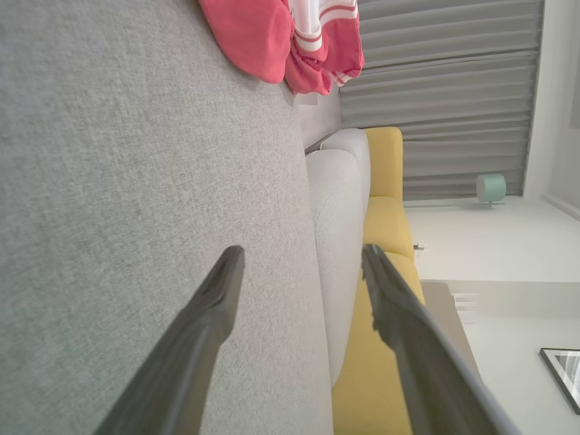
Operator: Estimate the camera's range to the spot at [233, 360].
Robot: 7.5 inches
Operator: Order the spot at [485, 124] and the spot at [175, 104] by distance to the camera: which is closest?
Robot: the spot at [175, 104]
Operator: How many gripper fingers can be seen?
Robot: Two fingers
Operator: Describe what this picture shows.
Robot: A sideways view from a gripper over a grey fabric seat, with red and white striped cloth at the top, yellow cushions, and grey curtains in the background.
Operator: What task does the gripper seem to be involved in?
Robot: It seems to be about to handle or pick up a piece of clothing lying on a sofa.
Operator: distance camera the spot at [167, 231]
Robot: 5.7 inches
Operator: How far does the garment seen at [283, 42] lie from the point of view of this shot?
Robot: 7.9 inches
